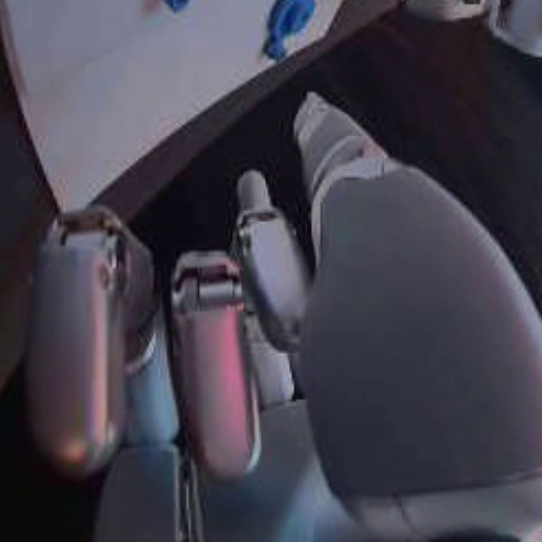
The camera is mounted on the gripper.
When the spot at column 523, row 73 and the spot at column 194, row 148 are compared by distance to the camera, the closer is the spot at column 194, row 148.
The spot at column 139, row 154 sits 9 inches from the camera.
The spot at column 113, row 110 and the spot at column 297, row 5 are 7 inches apart.
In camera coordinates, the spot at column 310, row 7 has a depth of 10 inches.
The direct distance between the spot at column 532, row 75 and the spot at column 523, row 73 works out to 3 inches.
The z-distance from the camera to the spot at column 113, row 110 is 7 inches.
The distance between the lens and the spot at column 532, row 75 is 61 inches.
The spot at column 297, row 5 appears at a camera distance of 9 inches.
